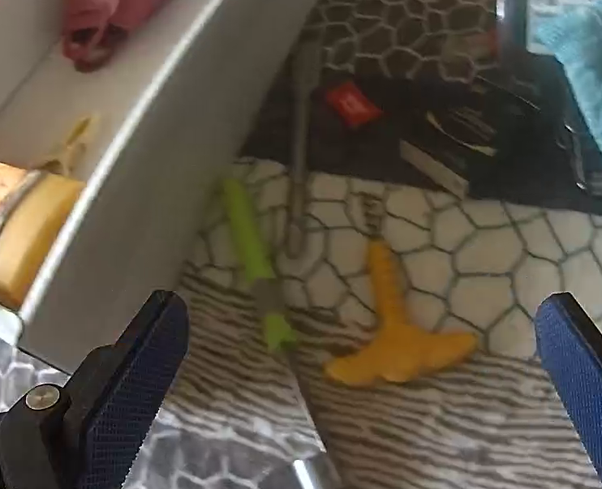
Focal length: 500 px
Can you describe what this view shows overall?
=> Two dark gripper fingers reach in over an assortment of small household items on a patterned surface. A light-coloured open container with a few things inside stands along the left, and a blue cloth is partly visible at the upper right. The picture is somewhat blurry.
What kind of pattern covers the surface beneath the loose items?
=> It has a stone-like pattern of irregular pale cells with dark outlines, along with streaky striped areas.
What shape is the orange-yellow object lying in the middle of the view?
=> It is roughly T-shaped, with a long stem and a wide crosspiece.
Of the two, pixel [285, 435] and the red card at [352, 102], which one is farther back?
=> The red card at [352, 102].
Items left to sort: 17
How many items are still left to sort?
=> There are 17 items left to sort.
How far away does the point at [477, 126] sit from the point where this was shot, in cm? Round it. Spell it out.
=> Twenty-eight centimetres.
